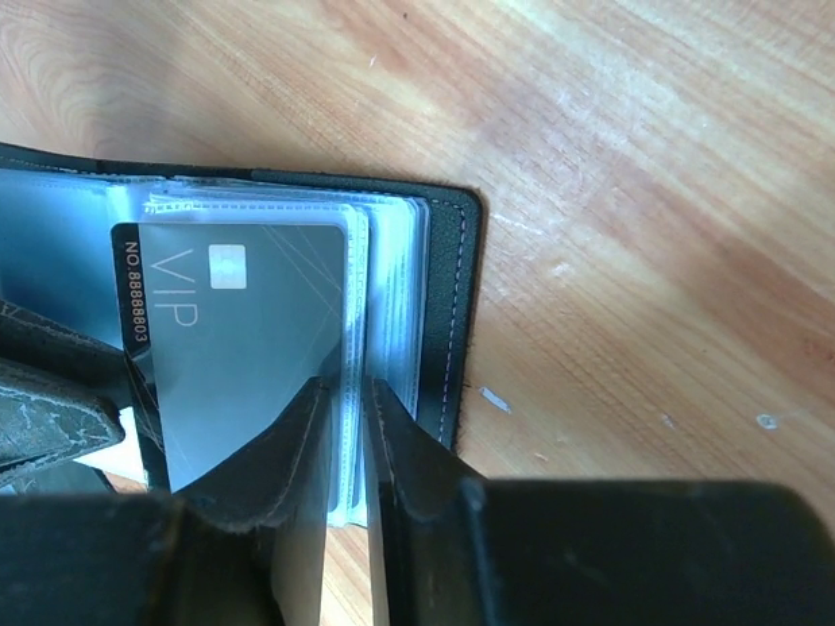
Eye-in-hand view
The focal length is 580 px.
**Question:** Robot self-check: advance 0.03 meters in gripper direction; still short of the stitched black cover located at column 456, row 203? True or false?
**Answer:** False

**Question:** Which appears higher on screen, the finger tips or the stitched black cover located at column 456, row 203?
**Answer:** The stitched black cover located at column 456, row 203

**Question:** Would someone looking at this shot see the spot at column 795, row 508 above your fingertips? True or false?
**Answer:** False

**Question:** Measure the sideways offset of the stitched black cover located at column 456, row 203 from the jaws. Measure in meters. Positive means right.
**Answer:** +0.029

